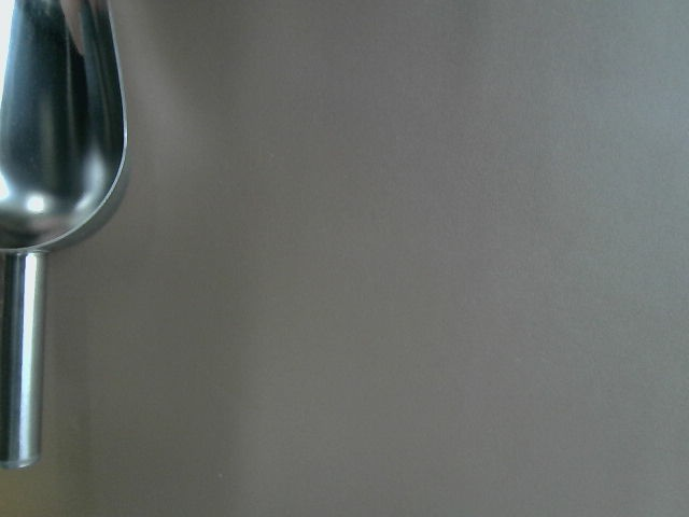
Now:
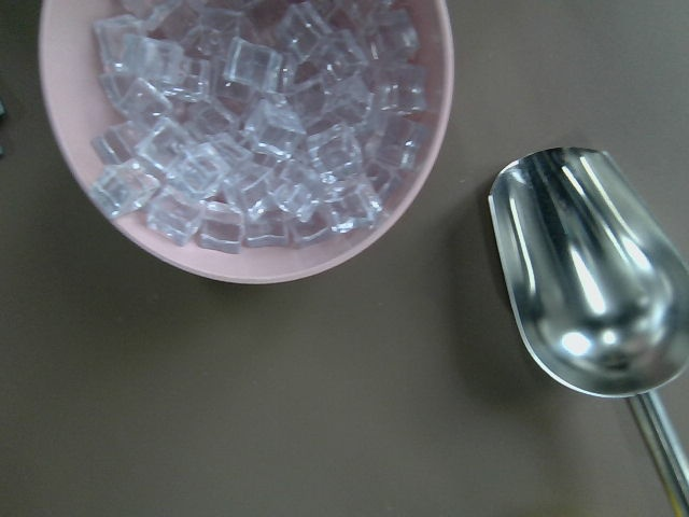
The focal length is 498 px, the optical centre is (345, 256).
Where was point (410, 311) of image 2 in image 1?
out of view
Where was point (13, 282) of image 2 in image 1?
out of view
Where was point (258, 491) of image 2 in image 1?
out of view
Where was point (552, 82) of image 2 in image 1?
out of view
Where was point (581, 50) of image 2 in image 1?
out of view
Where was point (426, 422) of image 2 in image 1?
out of view
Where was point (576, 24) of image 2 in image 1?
out of view
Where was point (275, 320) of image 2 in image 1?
out of view
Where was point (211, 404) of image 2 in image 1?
out of view
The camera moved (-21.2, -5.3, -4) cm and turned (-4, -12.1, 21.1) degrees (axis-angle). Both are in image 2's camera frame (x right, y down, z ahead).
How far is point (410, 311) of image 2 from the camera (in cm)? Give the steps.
Same point in image 1: out of view, so can't triangulate
Depth ≈ 33.7 cm
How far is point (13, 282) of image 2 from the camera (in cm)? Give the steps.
Same point in image 1: out of view, so can't triangulate
Depth ≈ 37.4 cm
